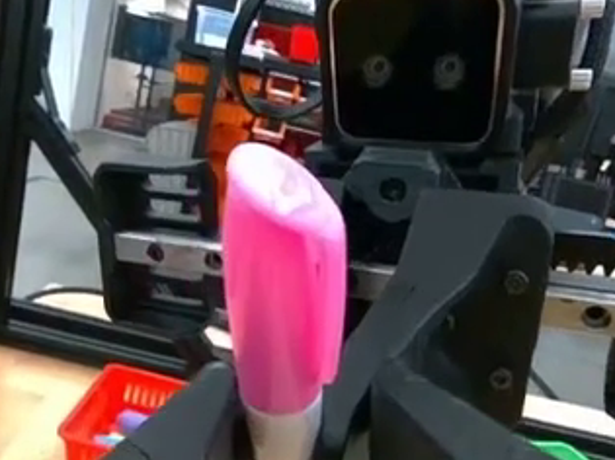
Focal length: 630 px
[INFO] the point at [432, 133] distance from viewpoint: 18 cm
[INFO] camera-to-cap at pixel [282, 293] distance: 7 cm
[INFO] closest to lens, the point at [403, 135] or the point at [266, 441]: the point at [266, 441]
